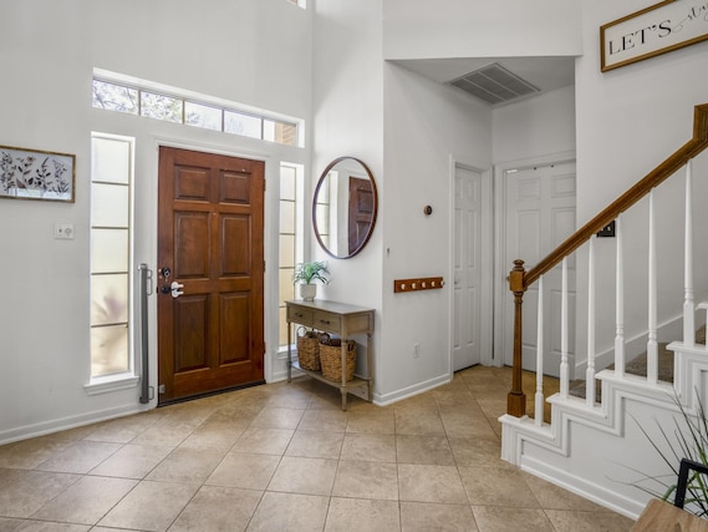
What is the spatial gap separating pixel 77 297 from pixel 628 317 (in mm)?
3719

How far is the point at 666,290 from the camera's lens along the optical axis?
8.41ft

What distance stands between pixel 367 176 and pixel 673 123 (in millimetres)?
2019

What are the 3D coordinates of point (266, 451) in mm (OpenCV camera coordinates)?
(-527, 1119, 2416)

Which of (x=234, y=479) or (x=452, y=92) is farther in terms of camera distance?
(x=452, y=92)

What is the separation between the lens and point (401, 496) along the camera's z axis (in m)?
1.99

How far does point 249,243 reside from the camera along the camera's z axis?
353 centimetres

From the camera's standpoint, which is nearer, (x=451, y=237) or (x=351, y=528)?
(x=351, y=528)

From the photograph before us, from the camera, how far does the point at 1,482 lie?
2.05 metres

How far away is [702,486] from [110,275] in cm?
336

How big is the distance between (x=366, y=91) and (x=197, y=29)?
144cm

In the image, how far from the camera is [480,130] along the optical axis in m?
4.11

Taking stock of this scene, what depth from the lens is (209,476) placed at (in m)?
2.14

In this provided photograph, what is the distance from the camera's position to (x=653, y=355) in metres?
1.77

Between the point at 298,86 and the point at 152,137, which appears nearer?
the point at 152,137

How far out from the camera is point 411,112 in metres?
3.41

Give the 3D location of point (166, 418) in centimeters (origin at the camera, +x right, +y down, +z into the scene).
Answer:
(-136, 110, 288)

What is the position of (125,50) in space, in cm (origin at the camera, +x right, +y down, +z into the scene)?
(-167, -157, 289)

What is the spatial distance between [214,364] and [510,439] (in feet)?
7.64

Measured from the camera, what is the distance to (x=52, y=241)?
2621mm

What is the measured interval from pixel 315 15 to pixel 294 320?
9.56 feet

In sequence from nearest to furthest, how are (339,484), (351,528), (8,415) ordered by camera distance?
(351,528)
(339,484)
(8,415)

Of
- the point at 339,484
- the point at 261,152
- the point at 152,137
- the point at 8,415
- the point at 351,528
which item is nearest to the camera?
the point at 351,528
